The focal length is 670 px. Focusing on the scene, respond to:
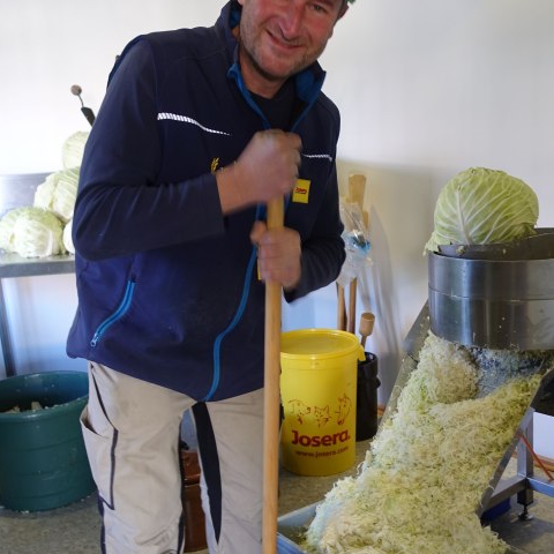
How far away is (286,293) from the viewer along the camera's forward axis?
1650 millimetres

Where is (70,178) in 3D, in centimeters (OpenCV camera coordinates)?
(-95, -46, 313)

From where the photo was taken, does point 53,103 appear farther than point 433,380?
Yes

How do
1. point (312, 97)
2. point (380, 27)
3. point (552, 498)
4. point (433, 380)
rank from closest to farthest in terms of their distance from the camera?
1. point (312, 97)
2. point (433, 380)
3. point (552, 498)
4. point (380, 27)

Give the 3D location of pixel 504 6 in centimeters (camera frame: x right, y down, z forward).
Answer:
(94, -112, 276)

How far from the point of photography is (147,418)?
153cm

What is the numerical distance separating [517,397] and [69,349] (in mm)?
1120

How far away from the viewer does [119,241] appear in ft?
4.17

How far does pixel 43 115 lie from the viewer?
3.60 metres

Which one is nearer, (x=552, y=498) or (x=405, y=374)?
(x=405, y=374)

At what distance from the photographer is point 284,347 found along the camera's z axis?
3.01m

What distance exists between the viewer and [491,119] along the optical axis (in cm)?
290

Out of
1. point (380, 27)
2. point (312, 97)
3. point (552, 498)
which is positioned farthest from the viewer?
point (380, 27)

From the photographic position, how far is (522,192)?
192cm

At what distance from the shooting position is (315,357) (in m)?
2.83

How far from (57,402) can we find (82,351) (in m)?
1.74

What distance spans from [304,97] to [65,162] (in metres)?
2.10

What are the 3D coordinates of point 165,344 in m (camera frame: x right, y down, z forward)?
(-0.24, 0.15, 1.47)

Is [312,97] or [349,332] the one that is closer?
[312,97]

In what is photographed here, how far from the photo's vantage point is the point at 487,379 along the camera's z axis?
6.16 feet

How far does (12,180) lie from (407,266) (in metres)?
2.11

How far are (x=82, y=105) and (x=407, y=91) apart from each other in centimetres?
163

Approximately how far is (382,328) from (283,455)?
90 cm
